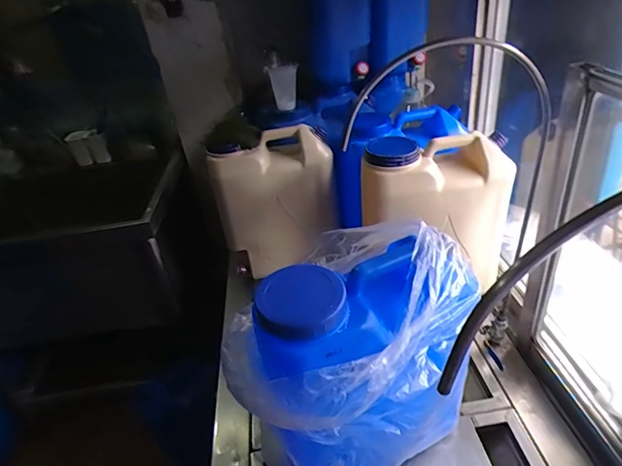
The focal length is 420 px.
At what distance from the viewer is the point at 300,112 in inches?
49.04

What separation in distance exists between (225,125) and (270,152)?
163 millimetres

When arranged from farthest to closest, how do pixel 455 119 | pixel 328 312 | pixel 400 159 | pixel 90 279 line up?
1. pixel 90 279
2. pixel 455 119
3. pixel 400 159
4. pixel 328 312

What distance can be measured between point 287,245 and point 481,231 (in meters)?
0.526

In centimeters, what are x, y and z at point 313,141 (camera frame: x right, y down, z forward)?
(0.6, -23.6, 107.3)

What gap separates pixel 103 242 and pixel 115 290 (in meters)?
0.207

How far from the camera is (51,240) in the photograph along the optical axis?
119.3 cm

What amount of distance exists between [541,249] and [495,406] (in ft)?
2.419

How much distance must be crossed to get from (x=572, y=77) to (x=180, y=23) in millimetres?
1140

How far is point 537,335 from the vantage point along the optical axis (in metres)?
0.887

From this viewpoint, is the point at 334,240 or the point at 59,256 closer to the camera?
the point at 334,240

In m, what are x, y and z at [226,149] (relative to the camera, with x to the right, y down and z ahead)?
(-0.215, -0.212, 1.068)

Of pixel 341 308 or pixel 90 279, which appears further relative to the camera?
pixel 90 279

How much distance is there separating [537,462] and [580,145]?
0.565 m

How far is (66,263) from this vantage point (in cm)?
125.3

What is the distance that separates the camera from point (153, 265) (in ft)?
4.158

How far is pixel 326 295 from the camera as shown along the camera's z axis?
535 millimetres

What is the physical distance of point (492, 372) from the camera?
0.909 metres

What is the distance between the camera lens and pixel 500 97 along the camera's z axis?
3.584ft

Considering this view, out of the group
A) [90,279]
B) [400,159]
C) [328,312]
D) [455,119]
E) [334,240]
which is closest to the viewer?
[328,312]

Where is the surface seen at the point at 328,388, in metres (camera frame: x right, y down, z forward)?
(0.022, 0.192, 0.516)

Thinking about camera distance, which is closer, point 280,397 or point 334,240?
point 280,397

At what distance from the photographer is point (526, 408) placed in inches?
33.27
